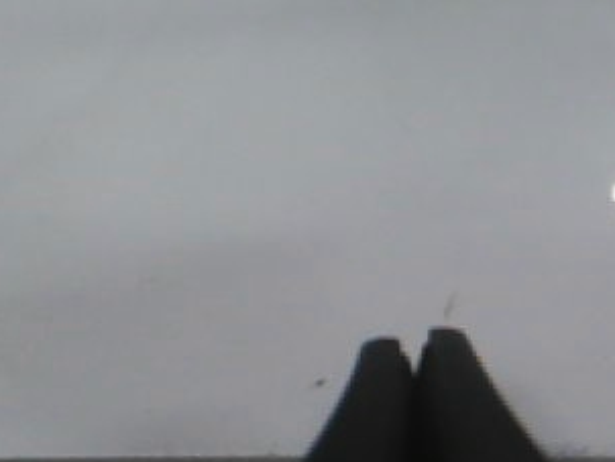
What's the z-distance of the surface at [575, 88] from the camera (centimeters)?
Close to 15.1 centimeters.
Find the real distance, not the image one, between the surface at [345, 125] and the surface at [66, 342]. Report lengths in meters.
Somewhere around 0.060 meters.
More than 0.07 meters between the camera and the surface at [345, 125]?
yes
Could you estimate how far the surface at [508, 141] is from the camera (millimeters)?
That's 155 millimeters.
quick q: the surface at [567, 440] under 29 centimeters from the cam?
yes
